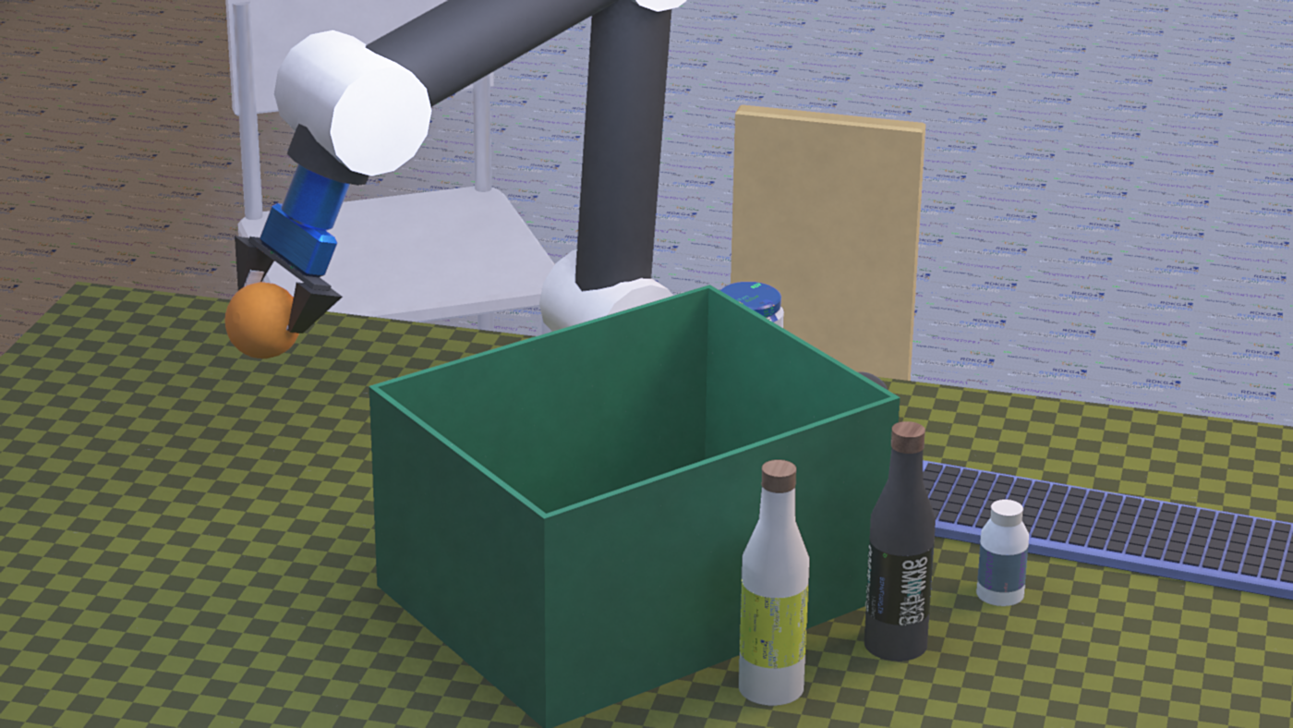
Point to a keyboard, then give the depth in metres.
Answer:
[1119, 530], 2.753 metres

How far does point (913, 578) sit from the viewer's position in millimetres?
2528

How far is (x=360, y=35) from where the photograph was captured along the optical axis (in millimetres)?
4296

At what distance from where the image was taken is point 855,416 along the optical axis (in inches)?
100.08

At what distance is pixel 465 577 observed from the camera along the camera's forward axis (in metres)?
2.52

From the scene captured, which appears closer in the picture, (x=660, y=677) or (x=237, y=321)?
(x=660, y=677)

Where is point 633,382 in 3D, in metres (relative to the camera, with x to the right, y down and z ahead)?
(-0.014, 0.019, 2.767)

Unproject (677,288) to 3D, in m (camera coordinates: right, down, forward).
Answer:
(0.059, -0.144, 5.223)

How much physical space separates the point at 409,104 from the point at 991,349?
2519 millimetres

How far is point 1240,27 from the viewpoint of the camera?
21.519ft

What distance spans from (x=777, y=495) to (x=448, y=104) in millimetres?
3747

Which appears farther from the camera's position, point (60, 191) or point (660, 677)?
point (60, 191)

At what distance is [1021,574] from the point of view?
264.8 cm

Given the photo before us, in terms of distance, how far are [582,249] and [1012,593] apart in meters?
0.61

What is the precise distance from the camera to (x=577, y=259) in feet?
9.67

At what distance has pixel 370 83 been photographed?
2613 mm

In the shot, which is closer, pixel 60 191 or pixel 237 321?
pixel 237 321

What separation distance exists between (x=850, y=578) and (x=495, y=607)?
1.190 ft
